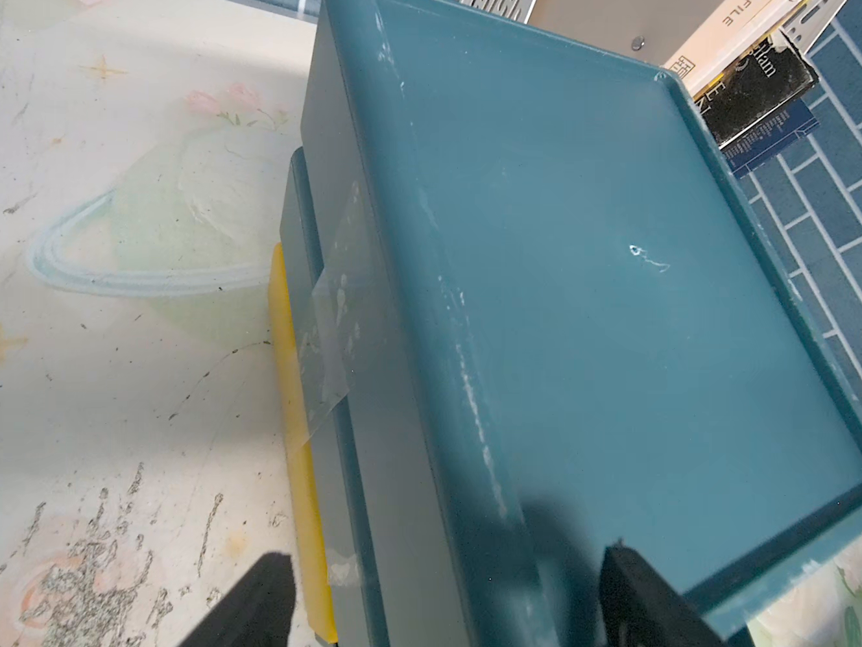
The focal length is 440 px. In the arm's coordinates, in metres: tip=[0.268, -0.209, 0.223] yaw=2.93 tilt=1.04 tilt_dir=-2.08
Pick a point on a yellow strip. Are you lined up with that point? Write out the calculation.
Yellow strip: pixel (319, 607)
Where the gripper would land if lowered vertically: (446, 554)
Gap right in the image ≈ 0.007 m (measured in the arm's xy plane; from this camera angle, the point appears left of the landing spot)
Gap up in the image ≈ -0.019 m
Image right, in the arm's axes = (cos(yaw), sin(yaw)) = (cos(2.93), sin(2.93)) = (-0.978, 0.210)
Image up, in the arm's axes = (-sin(yaw), cos(yaw)) = (-0.210, -0.978)
Move = gap right × image right + gap up × image up = 0.007 × (-0.978, 0.210) + (-0.019) × (-0.210, -0.978) = (-0.003, 0.020) m
New position = tip + move = (0.268, -0.209) + (-0.003, 0.020) = (0.265, -0.189) m
Length of the move = √((-0.003)² + 0.020²) = 0.02022 m
Lined up (within 0.02 m)? 0.02022 ≥ 0.02, so no
